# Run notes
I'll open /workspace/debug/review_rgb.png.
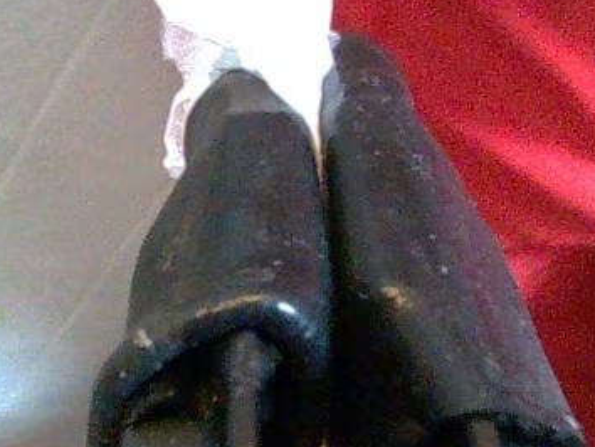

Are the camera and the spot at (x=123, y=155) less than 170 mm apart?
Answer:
No.
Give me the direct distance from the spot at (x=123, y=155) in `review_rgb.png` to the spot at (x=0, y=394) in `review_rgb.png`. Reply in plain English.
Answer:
Straight-line distance, the spot at (x=123, y=155) in `review_rgb.png` to the spot at (x=0, y=394) in `review_rgb.png`: 283 mm.
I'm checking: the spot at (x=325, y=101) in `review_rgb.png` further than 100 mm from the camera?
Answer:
No.
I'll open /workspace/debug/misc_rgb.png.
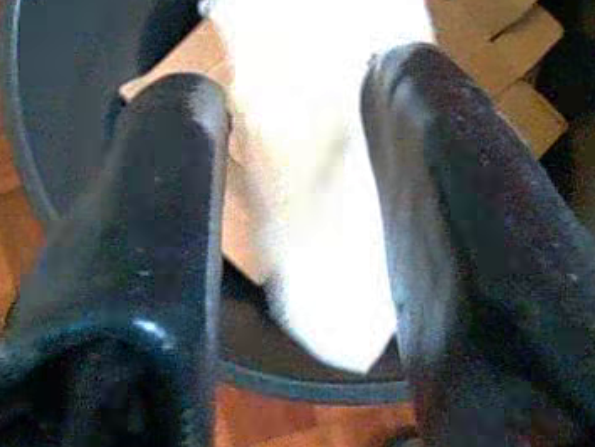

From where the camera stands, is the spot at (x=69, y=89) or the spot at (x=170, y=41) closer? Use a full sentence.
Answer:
Looking at the spot at (x=69, y=89) and the spot at (x=170, y=41), the camera sits closer to the spot at (x=69, y=89).
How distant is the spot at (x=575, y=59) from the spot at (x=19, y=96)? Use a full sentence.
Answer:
The vector from the spot at (x=19, y=96) to the spot at (x=575, y=59) has a length of 261 mm.
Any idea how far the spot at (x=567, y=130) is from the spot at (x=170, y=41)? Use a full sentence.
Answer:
Measured point to point, the spot at (x=567, y=130) and the spot at (x=170, y=41) are 223 mm apart.
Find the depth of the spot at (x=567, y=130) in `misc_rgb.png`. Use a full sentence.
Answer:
Looking through the camera, the spot at (x=567, y=130) in `misc_rgb.png` is about 333 mm away.
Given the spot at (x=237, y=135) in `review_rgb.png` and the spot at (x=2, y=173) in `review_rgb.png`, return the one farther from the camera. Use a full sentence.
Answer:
Between the spot at (x=2, y=173) in `review_rgb.png` and the spot at (x=237, y=135) in `review_rgb.png`, the one that lies farther from the camera is the spot at (x=2, y=173) in `review_rgb.png`.
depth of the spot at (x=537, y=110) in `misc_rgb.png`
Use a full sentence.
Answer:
Judging by eye, the spot at (x=537, y=110) in `misc_rgb.png` is 336 mm from the camera.
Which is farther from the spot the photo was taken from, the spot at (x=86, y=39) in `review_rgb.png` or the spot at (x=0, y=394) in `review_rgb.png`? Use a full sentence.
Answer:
Of the spot at (x=86, y=39) in `review_rgb.png` and the spot at (x=0, y=394) in `review_rgb.png`, the one with the larger depth is the spot at (x=0, y=394) in `review_rgb.png`.
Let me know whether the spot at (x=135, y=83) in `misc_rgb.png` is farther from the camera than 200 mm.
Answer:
Yes.
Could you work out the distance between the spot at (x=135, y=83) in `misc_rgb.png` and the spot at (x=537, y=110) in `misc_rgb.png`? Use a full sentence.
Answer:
The 3D distance between the spot at (x=135, y=83) in `misc_rgb.png` and the spot at (x=537, y=110) in `misc_rgb.png` comes to 212 mm.
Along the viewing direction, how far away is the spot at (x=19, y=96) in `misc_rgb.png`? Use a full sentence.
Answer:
Along the camera's viewing axis, the spot at (x=19, y=96) in `misc_rgb.png` is 291 mm out.
